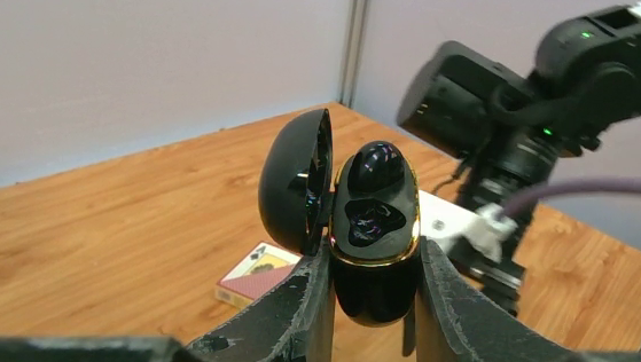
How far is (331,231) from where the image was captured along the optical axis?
0.399 ft

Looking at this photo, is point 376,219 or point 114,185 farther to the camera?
point 114,185

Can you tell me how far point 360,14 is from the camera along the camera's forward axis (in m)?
1.001

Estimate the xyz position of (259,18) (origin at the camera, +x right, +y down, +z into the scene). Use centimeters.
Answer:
(-10.0, -27.4, 86.2)

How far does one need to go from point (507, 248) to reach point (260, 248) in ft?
1.099

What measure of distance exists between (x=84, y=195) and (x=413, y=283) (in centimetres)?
64.9

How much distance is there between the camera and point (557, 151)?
32.9 cm

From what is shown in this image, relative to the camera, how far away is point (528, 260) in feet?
2.126

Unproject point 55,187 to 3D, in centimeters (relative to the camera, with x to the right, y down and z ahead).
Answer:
(-33.9, 0.9, 68.6)

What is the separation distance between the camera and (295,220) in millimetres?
113

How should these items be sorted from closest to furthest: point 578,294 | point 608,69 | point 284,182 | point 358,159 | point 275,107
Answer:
point 284,182 < point 358,159 < point 608,69 < point 578,294 < point 275,107

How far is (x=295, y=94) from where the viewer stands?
99.8cm

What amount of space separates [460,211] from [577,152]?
115 millimetres

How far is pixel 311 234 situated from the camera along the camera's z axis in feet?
0.380

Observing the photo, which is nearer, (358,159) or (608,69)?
(358,159)

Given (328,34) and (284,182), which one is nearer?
(284,182)

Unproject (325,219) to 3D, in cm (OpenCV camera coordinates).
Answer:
(0.1, 1.0, 12.5)

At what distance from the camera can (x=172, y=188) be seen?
2.346ft

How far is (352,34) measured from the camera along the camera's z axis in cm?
102.2

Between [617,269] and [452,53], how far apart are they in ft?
1.688

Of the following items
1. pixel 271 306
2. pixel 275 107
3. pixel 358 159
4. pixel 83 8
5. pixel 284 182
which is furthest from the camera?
pixel 275 107

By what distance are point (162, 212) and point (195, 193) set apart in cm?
6.1

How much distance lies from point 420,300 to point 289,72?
89.8cm
